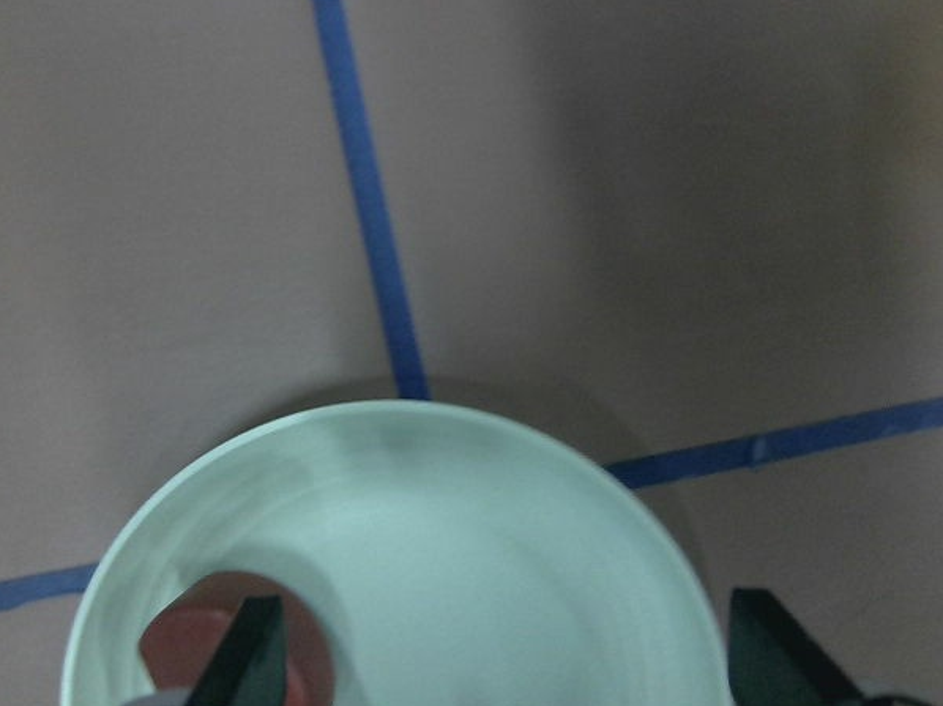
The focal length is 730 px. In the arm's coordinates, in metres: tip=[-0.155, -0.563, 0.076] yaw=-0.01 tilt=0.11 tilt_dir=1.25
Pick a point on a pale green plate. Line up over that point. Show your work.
Pale green plate: at (491, 583)
Going straight down, the gripper lands at: (477, 528)
Error right in the picture ≈ 0.004 m
Error up in the picture ≈ -0.019 m
Picture right, in the arm's axes = (cos(yaw), sin(yaw)) = (cos(-0.01), sin(-0.01)) = (1.000, -0.010)
Picture up, in the arm's axes = (-sin(yaw), cos(yaw)) = (0.010, 1.000)
Move = error right × picture right + error up × picture up = 0.004 × (1.000, -0.010) + (-0.019) × (0.010, 1.000) = (0.004, -0.019) m
Target = tip + move = (-0.155, -0.563) + (0.004, -0.019) = (-0.151, -0.582) m
Distance to move = √(0.004² + (-0.019)²) = 0.019 m
Lined up already (within 0.02 m)? 0.019 < 0.02, so yes
